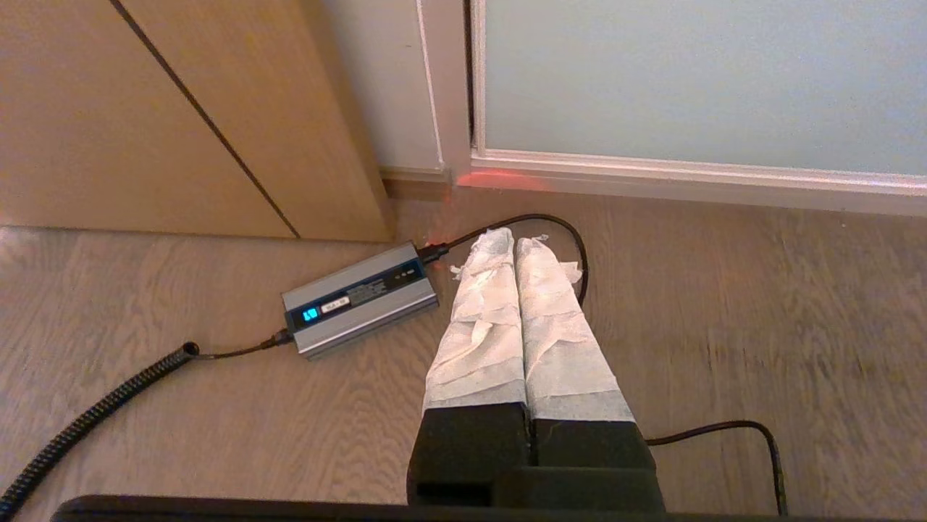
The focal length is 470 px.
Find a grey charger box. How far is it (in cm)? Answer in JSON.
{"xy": [371, 294], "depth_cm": 74.2}
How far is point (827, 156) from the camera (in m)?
0.753
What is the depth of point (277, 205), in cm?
72.4
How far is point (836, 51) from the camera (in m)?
0.578
